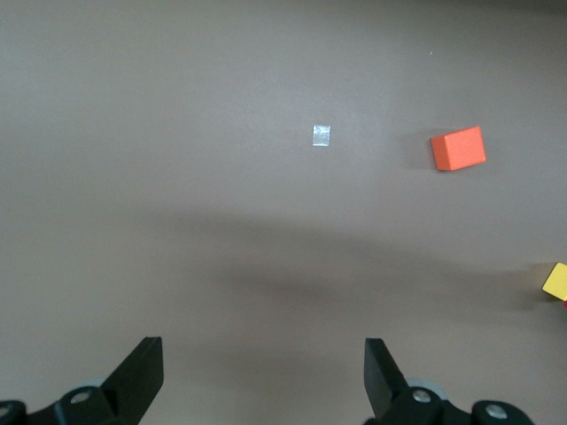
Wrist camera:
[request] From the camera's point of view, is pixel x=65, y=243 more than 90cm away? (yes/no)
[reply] no
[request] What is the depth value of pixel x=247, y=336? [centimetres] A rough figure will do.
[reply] 56cm
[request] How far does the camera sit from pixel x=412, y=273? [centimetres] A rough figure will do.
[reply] 54cm
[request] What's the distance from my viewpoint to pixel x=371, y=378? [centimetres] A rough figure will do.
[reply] 14cm
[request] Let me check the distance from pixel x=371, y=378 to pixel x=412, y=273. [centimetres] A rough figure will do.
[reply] 43cm
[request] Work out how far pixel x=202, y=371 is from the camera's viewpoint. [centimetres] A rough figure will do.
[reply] 57cm
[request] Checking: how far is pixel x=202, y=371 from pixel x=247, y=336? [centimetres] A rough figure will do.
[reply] 10cm
